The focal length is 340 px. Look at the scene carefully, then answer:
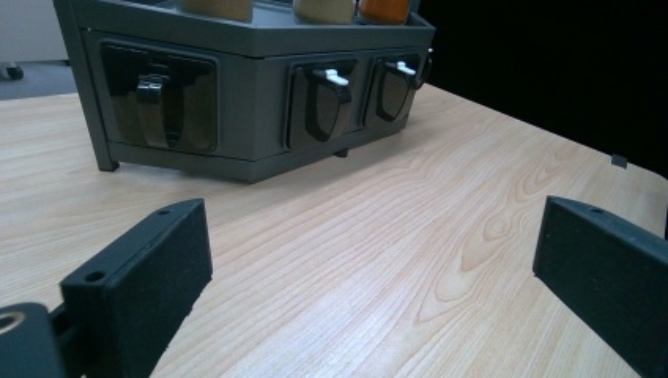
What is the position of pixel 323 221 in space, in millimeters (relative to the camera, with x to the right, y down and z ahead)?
(-11, 31, 332)

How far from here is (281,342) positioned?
0.220 metres

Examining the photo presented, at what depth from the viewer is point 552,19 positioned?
2.507ft

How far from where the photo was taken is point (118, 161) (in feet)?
1.191

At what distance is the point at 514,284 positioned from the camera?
29.7cm

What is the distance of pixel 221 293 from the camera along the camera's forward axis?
0.801 feet

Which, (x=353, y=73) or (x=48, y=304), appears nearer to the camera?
(x=48, y=304)

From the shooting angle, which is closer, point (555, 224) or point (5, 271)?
point (555, 224)

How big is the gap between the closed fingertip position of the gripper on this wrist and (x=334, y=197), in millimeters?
257

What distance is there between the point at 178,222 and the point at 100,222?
0.264 meters

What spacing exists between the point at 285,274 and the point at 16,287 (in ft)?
0.578

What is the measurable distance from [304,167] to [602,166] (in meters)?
0.507

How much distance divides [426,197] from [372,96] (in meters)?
0.144

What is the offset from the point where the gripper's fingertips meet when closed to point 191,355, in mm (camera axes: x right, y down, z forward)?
(-95, 92, 90)

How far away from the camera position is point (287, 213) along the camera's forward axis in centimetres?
33.5

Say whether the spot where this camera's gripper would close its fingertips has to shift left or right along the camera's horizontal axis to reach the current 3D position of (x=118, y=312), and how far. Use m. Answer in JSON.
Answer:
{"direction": "left", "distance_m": 0.046}

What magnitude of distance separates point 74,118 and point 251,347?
40.2 centimetres

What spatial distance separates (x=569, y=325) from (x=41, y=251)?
1.330ft

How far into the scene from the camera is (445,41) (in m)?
0.946

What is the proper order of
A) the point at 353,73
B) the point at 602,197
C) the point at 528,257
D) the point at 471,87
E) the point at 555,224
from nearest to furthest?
the point at 555,224 → the point at 528,257 → the point at 353,73 → the point at 602,197 → the point at 471,87

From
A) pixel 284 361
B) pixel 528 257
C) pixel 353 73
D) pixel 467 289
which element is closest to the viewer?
pixel 284 361

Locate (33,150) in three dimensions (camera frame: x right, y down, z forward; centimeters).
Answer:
(-31.9, -4.2, 36.0)

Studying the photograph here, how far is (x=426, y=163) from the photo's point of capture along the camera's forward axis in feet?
1.563

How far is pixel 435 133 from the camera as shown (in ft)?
1.905

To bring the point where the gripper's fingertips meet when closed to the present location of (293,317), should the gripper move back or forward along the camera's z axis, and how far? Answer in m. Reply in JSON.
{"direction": "forward", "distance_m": 0.124}

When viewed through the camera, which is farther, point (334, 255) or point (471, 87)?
point (471, 87)

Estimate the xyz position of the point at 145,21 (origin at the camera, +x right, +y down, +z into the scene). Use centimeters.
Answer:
(-15.2, -13.5, 27.3)
